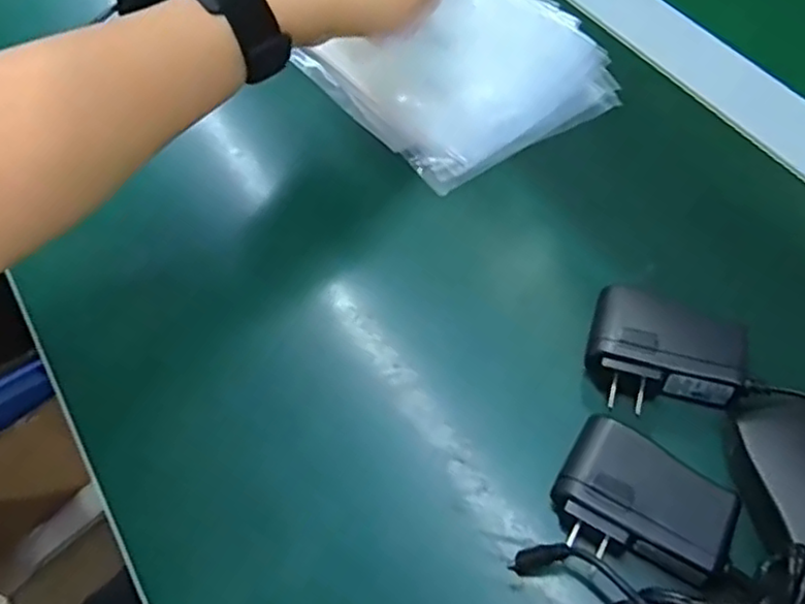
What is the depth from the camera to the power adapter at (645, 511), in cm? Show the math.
Edge pixels: (564, 463), (729, 551)
True size parallel to the image plane ~ 8.1 cm
Size in pixels = sqrt((729 - 564)**2 + (551 - 463)**2) = 187 px
Focal length ~ 690 px
Depth = focal length * true size / size in pixels = 690 * 8.1 / 187 = 29.9 cm
